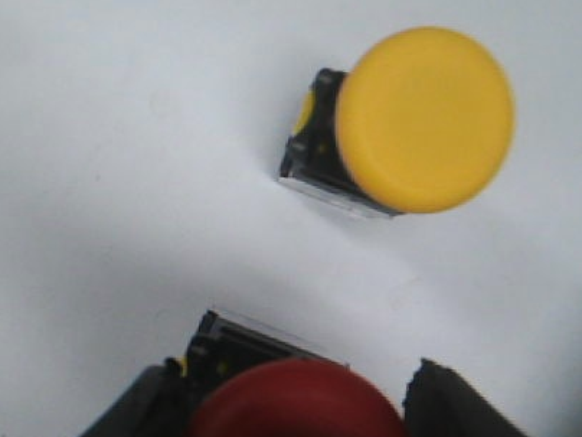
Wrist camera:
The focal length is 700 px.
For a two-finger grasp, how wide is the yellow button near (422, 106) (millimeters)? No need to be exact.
38
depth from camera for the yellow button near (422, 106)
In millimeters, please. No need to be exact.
144
